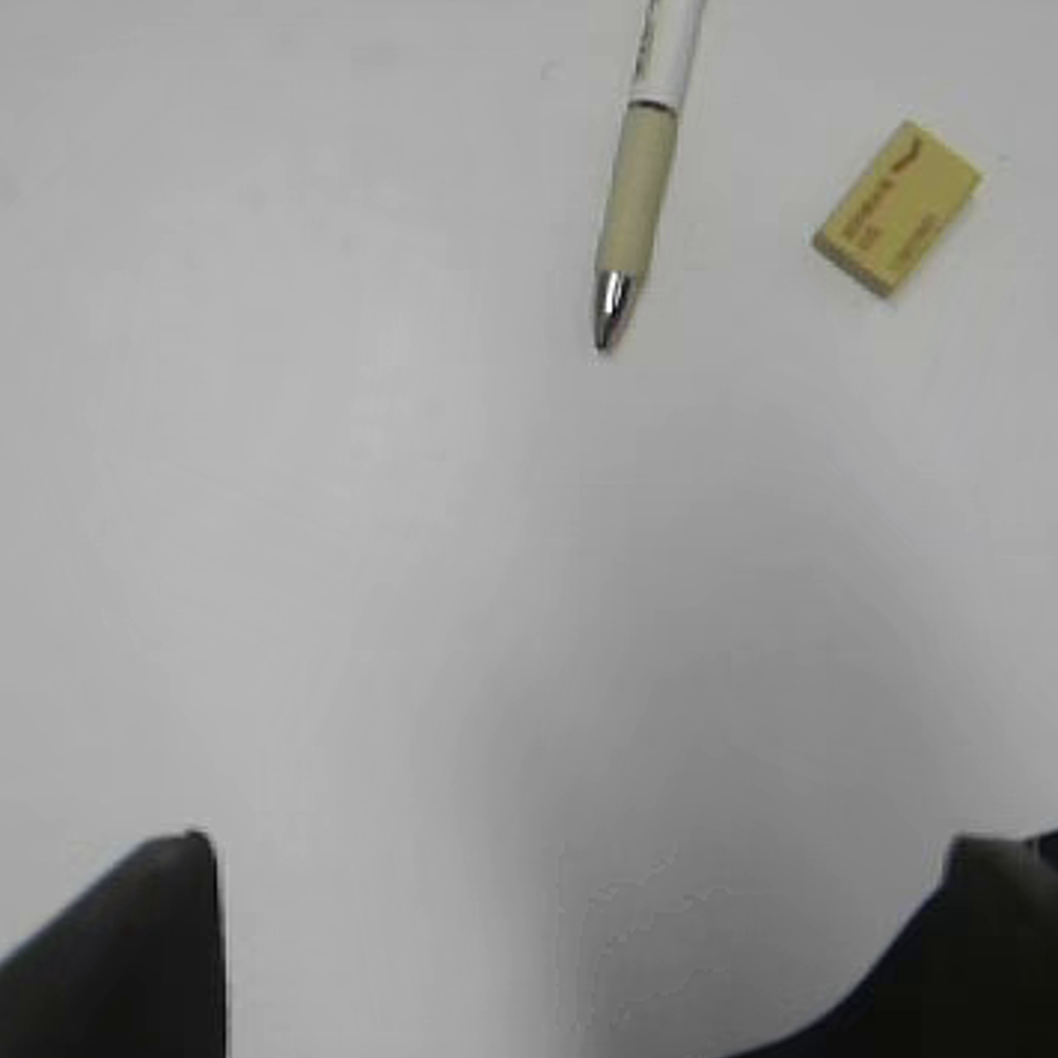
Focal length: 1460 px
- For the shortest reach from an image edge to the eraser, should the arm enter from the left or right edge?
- right
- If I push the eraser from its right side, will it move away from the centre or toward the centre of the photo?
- toward the centre
